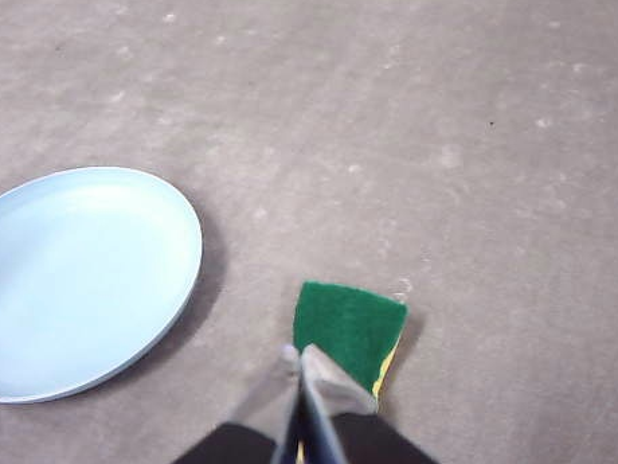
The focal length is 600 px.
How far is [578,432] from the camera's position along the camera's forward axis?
1.094 ft

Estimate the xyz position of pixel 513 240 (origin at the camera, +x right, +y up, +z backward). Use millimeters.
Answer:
(143, -6, -424)

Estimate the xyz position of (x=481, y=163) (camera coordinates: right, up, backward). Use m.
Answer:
(0.135, 0.053, -0.477)

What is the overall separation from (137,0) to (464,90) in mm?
397

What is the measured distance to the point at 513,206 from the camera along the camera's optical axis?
0.444 metres

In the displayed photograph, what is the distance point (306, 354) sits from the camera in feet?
0.413

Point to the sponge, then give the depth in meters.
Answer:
[349,327], 0.349 meters

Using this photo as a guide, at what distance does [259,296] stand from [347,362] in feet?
0.329

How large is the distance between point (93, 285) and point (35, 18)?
423 mm

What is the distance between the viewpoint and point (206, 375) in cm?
38.0

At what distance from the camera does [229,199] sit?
0.480m

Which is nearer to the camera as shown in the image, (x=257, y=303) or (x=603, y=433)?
(x=603, y=433)

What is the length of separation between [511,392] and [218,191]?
10.43 inches

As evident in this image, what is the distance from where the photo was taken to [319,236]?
0.445 metres

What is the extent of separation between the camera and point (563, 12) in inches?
23.59

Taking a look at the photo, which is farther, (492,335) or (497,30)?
(497,30)

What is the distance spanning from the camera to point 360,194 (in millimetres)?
468

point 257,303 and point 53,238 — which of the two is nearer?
point 257,303
